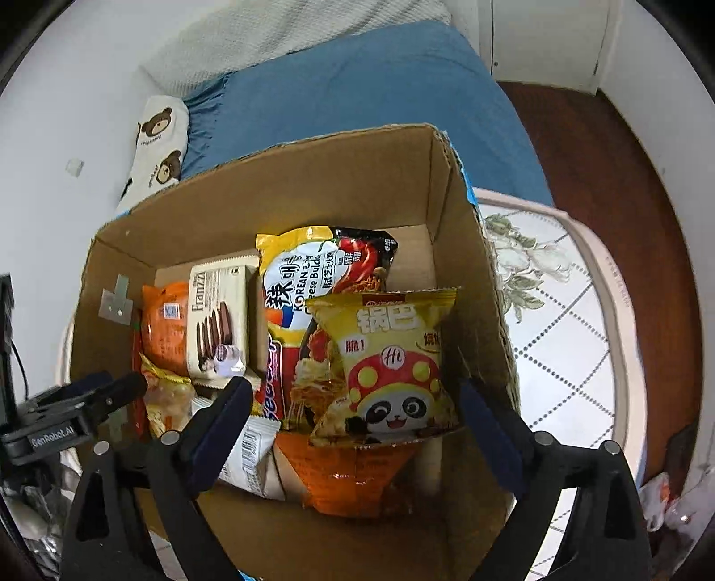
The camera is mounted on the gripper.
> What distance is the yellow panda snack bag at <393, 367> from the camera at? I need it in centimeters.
13.6 cm.
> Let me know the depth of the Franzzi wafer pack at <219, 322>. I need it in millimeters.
Around 220 mm.
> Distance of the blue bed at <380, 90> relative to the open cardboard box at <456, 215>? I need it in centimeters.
About 88.7 cm apart.
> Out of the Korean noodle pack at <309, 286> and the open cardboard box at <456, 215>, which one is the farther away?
The Korean noodle pack is more distant.
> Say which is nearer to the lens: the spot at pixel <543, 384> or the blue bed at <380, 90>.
Looks like the spot at pixel <543, 384>.
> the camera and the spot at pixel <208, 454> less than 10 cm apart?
yes
